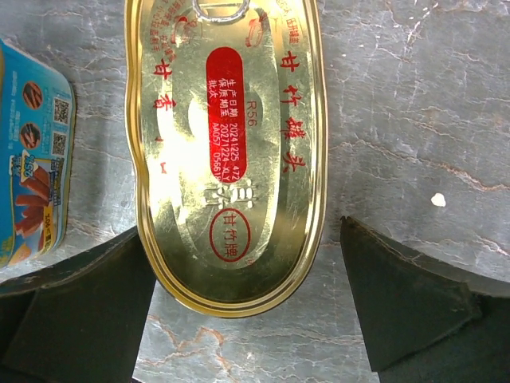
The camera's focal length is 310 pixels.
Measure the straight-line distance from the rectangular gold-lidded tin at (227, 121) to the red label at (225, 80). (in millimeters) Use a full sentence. The distance separating the rectangular gold-lidded tin at (227, 121) and the red label at (225, 80) is roughly 15 mm.
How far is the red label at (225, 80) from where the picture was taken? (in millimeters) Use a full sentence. In camera coordinates, the red label at (225, 80) has a depth of 113 mm.
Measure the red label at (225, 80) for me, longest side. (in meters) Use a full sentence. The estimated length of the red label at (225, 80) is 0.05 m.
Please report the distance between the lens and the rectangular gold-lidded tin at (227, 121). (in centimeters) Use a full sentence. The rectangular gold-lidded tin at (227, 121) is at a depth of 11 cm.
